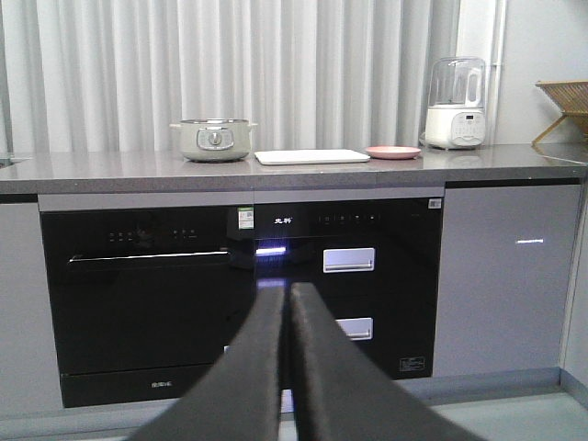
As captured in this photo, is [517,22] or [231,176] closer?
[231,176]

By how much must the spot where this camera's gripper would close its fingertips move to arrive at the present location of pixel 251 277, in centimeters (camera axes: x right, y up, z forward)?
(-9.8, -19.8, 125.9)

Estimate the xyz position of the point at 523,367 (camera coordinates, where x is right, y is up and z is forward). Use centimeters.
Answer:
(83.1, -57.5, 158.9)

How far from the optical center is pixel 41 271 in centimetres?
128.3

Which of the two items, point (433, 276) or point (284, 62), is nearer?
point (433, 276)

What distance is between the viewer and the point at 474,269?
4.819 feet

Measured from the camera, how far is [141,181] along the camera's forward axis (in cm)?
127.0

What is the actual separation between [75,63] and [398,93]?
4.357 feet

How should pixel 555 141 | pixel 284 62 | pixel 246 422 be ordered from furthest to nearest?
pixel 555 141
pixel 284 62
pixel 246 422

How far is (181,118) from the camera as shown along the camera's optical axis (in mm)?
1879

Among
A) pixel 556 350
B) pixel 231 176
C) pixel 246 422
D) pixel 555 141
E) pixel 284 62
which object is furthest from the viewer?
pixel 555 141

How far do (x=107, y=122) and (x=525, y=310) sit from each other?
1721 mm

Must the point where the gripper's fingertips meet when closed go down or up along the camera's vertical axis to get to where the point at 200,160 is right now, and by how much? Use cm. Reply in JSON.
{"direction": "up", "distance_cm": 17.0}

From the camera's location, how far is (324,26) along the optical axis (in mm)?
1870

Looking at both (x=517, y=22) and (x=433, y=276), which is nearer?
(x=433, y=276)

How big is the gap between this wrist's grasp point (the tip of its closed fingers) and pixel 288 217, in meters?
1.24

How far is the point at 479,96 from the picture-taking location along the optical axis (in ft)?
5.94

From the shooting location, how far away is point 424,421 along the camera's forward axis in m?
0.06

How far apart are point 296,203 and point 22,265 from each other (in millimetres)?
785

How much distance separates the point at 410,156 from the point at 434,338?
61.5 cm

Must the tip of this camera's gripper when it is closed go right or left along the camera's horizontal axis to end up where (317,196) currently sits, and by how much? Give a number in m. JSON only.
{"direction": "right", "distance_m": 0.101}

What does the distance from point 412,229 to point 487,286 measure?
0.33 metres

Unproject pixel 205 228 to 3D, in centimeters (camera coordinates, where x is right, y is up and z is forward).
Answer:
(-22.8, -7.7, 132.8)

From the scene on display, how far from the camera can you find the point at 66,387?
1373mm

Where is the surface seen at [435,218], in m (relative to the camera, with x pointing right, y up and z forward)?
(0.474, -0.050, 1.415)

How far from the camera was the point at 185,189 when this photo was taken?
1.29m

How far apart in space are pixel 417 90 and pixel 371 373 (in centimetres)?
205.3
